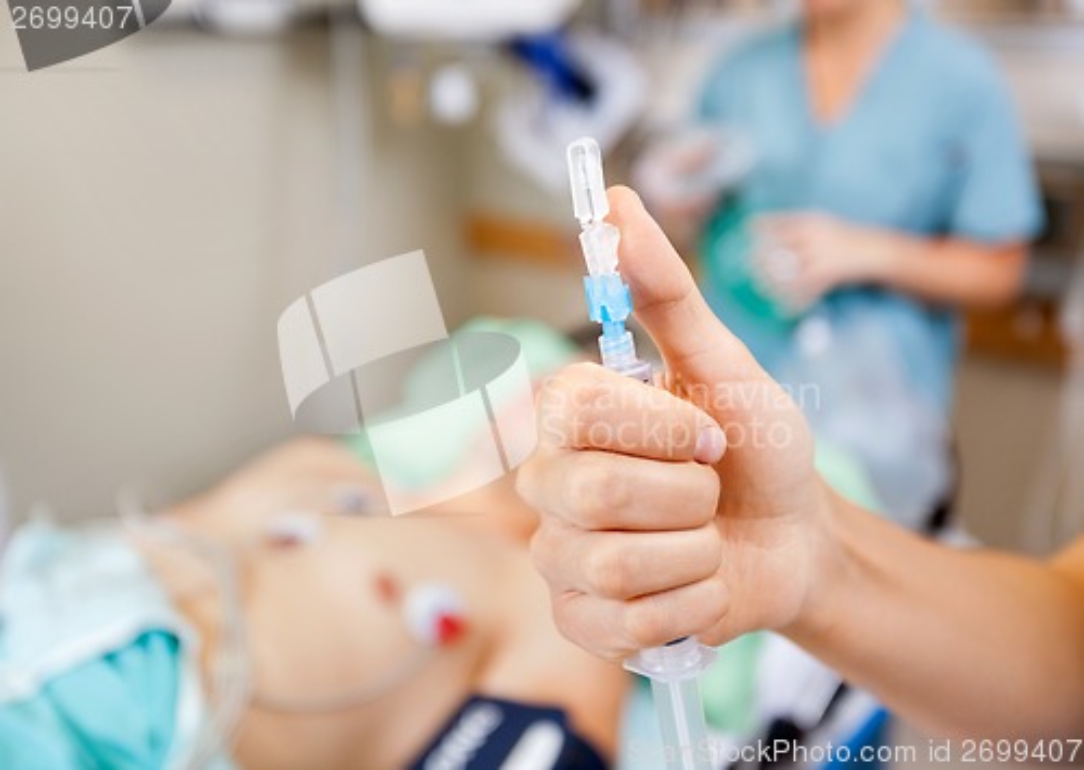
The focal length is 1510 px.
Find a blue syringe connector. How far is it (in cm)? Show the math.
Position in the image: (612, 319)
Endpoints: (599, 276), (631, 376)
Apparent size = √((631 - 599)² + (376 - 276)²) = 105 px
Physical size ≈ 2.8 cm
Depth = focal length · physical size / apparent size = 1510 · 2.8 / 105 = 40.3 cm
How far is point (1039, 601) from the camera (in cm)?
55.5
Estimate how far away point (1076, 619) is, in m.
0.56
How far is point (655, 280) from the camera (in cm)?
40.7
